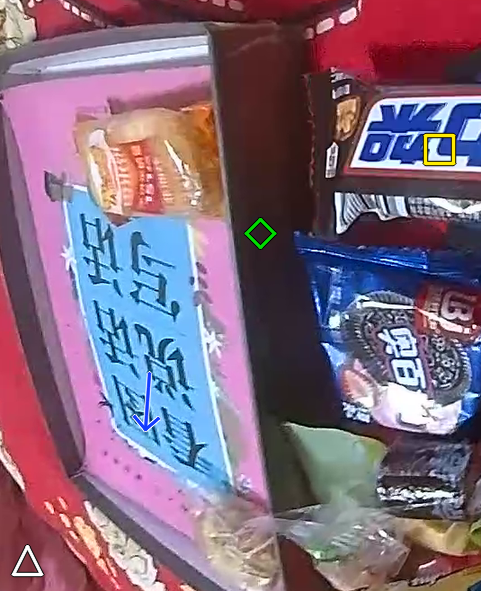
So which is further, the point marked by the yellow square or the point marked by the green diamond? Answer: the point marked by the green diamond
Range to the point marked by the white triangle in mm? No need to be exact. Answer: approx. 739 mm
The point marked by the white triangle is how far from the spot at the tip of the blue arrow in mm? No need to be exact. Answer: approx. 603 mm
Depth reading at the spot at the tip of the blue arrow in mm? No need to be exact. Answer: approx. 325 mm
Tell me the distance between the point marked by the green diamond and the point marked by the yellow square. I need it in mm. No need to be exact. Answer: approx. 72 mm
